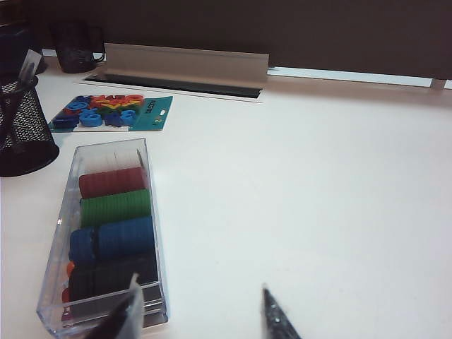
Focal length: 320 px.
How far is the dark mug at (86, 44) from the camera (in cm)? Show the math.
Physical size ≈ 10.0 cm
Edge pixels: (56, 48), (103, 42)
Apparent size = √((103 - 56)² + (48 - 42)²) = 47 px
Distance = focal length · physical size / apparent size = 320 · 10.0 / 47 = 68.1 cm
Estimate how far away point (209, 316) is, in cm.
23.3
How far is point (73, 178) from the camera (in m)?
0.31
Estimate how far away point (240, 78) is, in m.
0.66
